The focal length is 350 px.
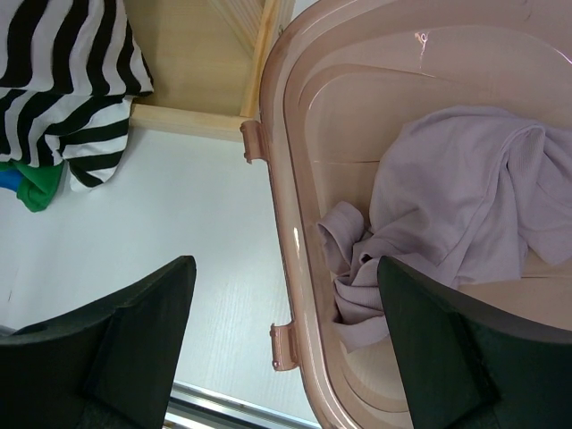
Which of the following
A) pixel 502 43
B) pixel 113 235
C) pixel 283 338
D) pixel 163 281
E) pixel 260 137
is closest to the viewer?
pixel 163 281

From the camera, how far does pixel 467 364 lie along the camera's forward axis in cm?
7.5

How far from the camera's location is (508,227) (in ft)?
0.988

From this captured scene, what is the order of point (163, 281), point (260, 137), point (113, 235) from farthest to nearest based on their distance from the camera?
point (113, 235) > point (260, 137) > point (163, 281)

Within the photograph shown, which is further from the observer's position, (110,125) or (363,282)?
(110,125)

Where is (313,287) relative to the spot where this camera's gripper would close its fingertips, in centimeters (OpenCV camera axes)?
(2.3, 4.1, 15.9)

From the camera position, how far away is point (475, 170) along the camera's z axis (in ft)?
1.005

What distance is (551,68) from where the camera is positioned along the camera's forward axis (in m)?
0.336

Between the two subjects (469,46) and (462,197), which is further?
(469,46)

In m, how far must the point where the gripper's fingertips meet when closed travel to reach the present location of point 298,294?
0.153

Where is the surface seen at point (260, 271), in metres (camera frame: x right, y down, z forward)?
(-0.034, 0.062, 0.411)

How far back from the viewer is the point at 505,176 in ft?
0.974

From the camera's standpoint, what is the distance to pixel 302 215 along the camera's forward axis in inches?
12.45

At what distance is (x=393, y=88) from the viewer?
15.00 inches

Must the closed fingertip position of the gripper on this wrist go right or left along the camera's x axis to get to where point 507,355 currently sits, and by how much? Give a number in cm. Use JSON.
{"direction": "right", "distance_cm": 4.1}

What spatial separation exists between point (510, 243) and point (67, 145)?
0.495m

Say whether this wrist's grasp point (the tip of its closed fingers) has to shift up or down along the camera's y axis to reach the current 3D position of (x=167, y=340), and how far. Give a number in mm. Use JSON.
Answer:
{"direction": "down", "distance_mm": 21}

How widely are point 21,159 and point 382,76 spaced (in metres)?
0.404

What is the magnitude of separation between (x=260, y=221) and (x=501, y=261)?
0.250 m

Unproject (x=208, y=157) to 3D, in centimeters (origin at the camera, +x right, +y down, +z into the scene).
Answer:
(-10.1, -7.6, 43.9)

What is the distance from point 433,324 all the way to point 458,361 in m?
0.015

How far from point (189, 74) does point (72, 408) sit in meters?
0.449

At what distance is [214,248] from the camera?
42.6cm

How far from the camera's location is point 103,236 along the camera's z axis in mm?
462

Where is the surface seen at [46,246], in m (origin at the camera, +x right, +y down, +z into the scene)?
(-0.336, 0.039, 0.480)

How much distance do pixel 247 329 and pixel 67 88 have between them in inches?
12.36

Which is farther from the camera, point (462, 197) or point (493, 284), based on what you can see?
point (493, 284)
